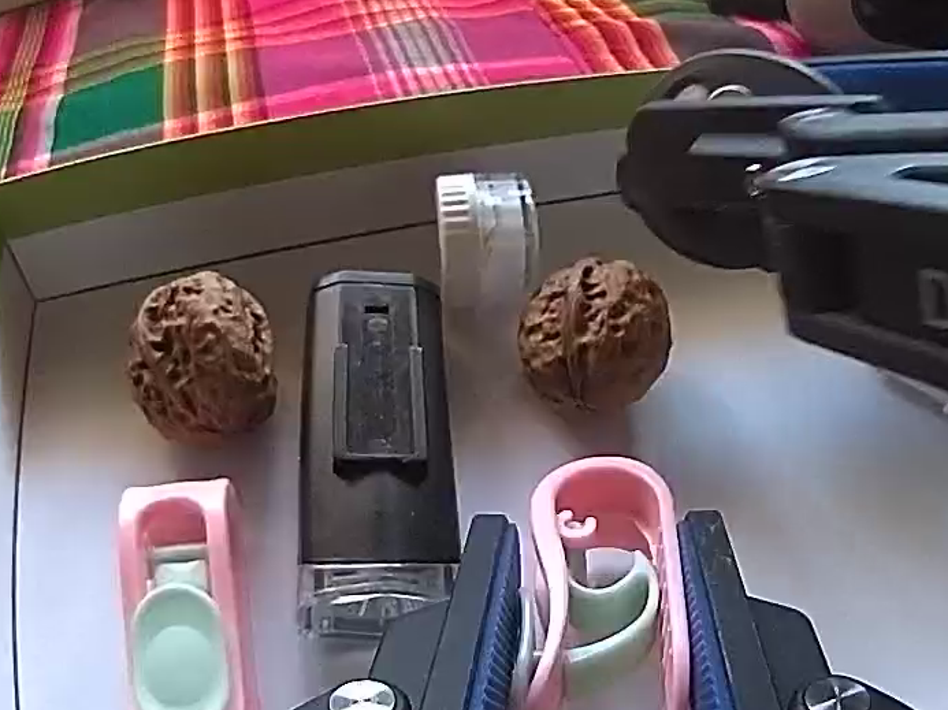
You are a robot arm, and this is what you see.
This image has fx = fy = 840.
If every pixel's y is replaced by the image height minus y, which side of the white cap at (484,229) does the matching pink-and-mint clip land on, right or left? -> left
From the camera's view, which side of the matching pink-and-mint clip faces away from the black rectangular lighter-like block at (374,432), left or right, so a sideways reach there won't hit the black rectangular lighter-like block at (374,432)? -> left
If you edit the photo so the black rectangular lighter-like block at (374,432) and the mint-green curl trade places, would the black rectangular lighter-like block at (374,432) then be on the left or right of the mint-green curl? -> right
